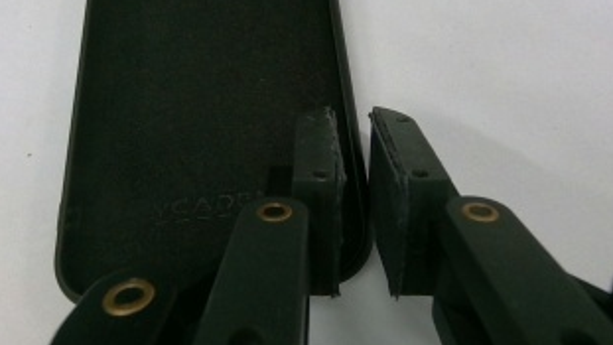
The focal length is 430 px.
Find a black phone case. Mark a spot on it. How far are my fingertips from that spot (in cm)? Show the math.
Where the fingertips would meet: pixel (348, 142), depth: about 11.2 cm
Black phone case: pixel (215, 56), depth: about 11.8 cm
Ahead = object depth - fingertip depth = 11.8 - 11.2 = 0.6 cm
Right of the fingertips: about -3.6 cm
Down from the fingertips: about -2.4 cm
Distance = sqrt(ahead^2 + right^2 + down^2) = sqrt(0.6^2 + (-3.6)^2 + (-2.4)^2) = 4.4 cm
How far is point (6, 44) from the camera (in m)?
0.144
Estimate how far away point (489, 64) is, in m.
0.125
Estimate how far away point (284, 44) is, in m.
0.119
